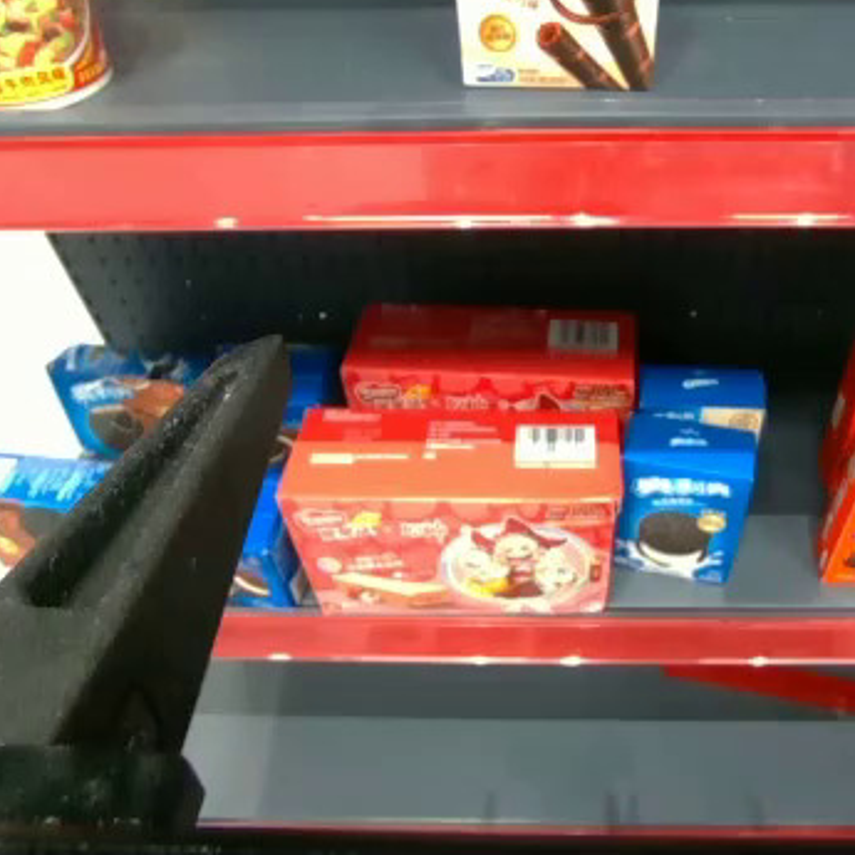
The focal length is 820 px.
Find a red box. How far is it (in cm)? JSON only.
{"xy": [449, 506], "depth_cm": 53.8}
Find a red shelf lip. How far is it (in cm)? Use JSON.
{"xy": [625, 174], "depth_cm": 34.4}
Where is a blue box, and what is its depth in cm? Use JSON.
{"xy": [685, 459], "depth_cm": 57.7}
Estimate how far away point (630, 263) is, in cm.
75.4
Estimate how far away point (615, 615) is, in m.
0.640
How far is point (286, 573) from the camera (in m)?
0.624
